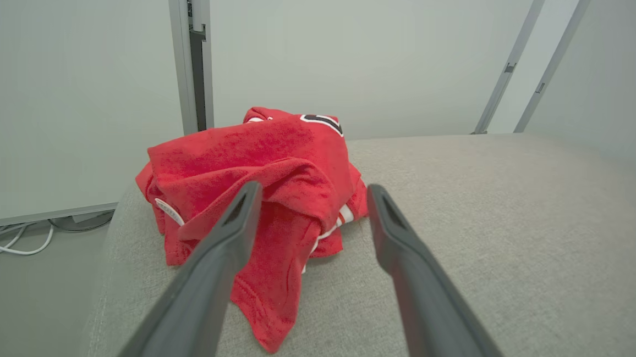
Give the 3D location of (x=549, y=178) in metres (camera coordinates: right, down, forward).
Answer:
(0.371, 0.000, 0.422)

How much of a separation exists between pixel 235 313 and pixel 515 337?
0.678 ft

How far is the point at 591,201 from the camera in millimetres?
377

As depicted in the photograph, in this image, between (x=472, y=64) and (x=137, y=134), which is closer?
(x=137, y=134)

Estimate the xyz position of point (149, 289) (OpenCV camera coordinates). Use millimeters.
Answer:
(-133, 88, 208)

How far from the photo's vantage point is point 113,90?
541mm

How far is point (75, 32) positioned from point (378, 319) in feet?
2.20

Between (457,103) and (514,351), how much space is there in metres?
0.99

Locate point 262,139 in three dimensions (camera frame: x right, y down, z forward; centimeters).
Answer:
(-4.0, -2.8, 18.9)

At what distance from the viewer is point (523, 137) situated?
600 mm

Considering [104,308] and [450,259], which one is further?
[450,259]

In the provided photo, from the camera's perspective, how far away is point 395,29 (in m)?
0.73

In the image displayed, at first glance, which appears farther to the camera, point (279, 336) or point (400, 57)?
point (400, 57)

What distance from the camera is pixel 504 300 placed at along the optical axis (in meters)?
0.22

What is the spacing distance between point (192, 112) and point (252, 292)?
1.863 feet

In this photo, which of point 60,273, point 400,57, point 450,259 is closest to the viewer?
point 450,259

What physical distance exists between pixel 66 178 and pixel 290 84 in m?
0.57

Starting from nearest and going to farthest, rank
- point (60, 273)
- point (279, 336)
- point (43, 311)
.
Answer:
point (279, 336), point (43, 311), point (60, 273)

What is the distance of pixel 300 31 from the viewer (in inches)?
24.95

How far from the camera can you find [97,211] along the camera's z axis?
0.66 meters

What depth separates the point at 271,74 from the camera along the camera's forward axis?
661 mm

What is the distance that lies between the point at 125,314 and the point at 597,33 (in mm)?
1181

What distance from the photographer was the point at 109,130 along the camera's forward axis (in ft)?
1.89
